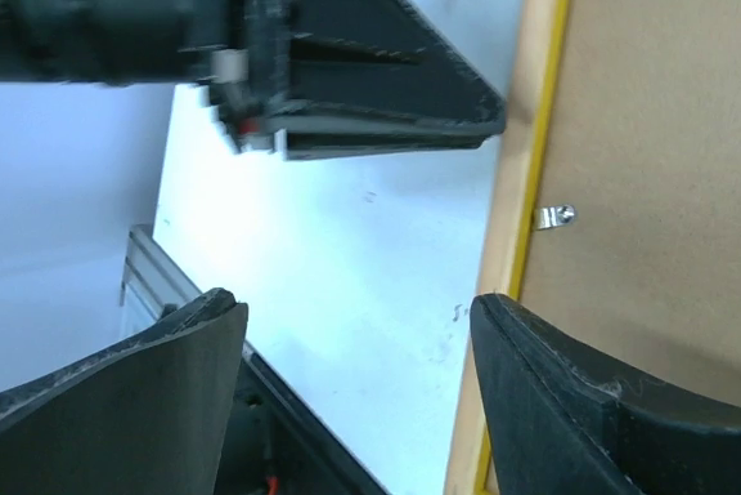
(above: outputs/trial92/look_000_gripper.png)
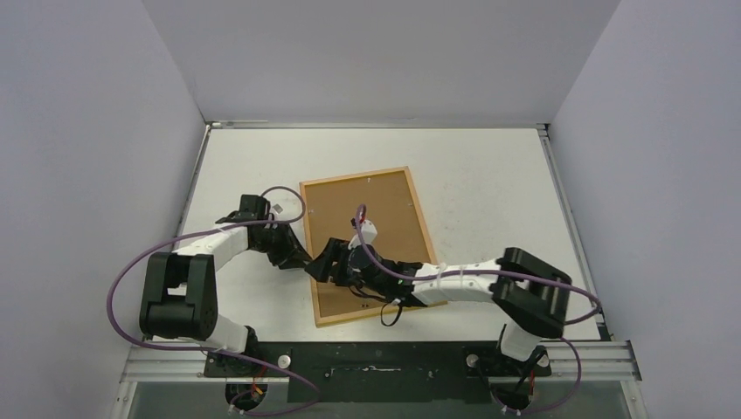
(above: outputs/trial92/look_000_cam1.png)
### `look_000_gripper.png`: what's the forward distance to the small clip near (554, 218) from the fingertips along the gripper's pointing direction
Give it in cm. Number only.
6.5

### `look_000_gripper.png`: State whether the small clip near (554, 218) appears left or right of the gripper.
right

